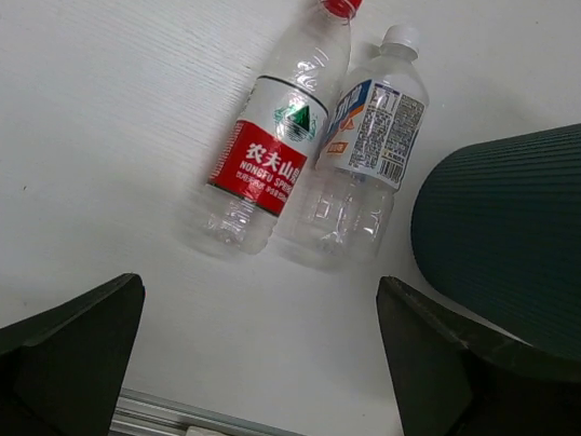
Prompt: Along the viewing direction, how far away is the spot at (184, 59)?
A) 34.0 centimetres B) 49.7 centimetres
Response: A

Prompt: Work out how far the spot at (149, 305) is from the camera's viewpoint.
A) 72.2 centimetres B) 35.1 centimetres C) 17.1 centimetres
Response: B

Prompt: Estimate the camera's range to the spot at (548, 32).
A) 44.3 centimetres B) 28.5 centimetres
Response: A

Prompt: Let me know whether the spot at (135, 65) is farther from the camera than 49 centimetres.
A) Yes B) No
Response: B

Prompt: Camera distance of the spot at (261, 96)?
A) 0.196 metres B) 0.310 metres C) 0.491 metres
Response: B

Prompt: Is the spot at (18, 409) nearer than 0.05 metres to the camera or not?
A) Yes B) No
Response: B

